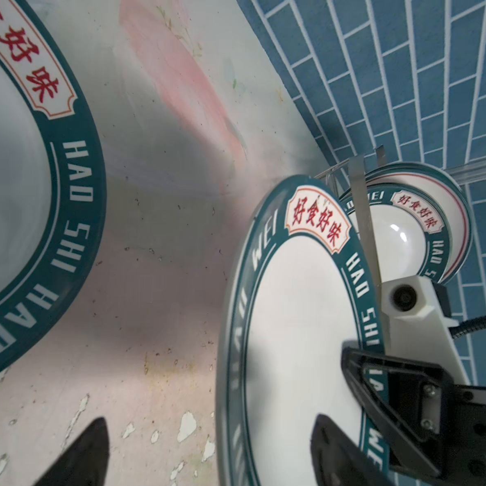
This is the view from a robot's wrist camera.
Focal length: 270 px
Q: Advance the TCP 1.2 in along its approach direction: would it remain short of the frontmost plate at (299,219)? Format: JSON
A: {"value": true}
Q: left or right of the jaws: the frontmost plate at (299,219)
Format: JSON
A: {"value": "right"}
